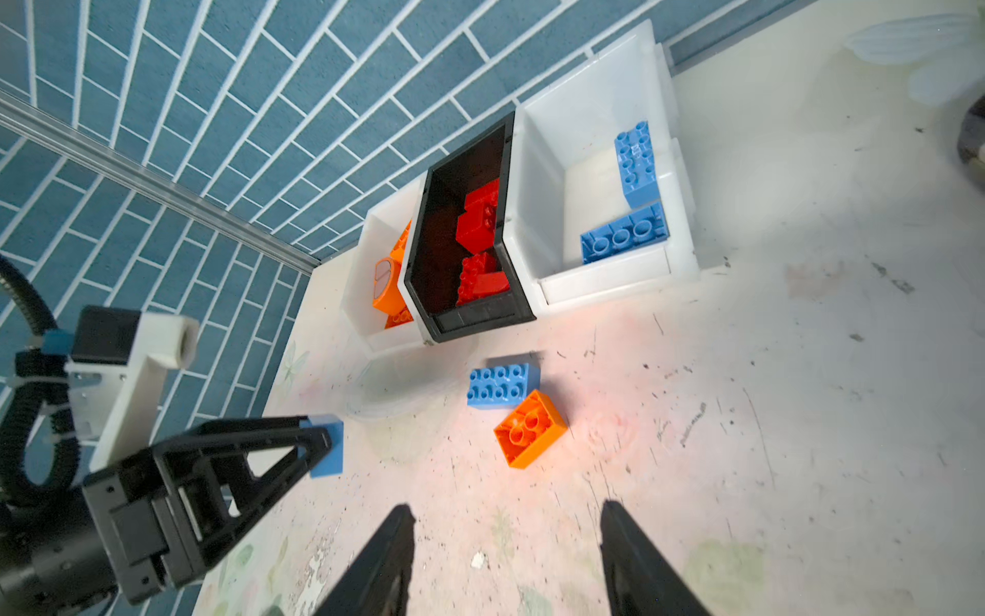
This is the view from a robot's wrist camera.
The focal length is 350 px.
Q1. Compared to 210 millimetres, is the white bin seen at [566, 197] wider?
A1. No

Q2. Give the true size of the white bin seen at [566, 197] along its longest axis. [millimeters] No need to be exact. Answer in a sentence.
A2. The span of the white bin seen at [566, 197] along its longest direction is 186 millimetres.

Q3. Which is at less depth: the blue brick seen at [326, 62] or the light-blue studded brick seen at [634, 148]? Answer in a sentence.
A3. In this photo, of the blue brick seen at [326, 62] and the light-blue studded brick seen at [634, 148], the one closer to the camera is the light-blue studded brick.

